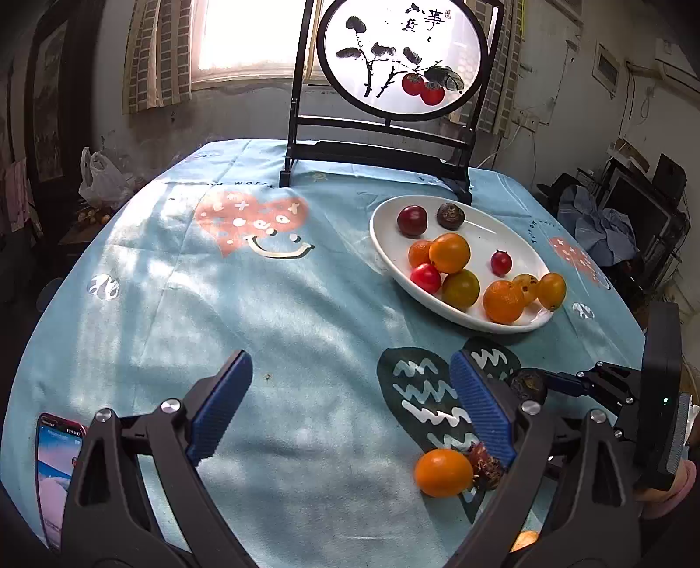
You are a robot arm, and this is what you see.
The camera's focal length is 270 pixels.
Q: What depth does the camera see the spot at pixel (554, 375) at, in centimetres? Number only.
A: 18.2
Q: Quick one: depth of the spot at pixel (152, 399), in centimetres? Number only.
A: 14.7
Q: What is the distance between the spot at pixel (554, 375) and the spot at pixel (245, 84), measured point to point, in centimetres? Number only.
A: 122.6
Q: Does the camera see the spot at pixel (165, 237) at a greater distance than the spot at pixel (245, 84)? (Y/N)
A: N
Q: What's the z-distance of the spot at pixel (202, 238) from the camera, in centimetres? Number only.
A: 27.9
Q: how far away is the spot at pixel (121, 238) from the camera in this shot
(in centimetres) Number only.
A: 24.7
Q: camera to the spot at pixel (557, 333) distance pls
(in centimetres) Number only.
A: 25.6
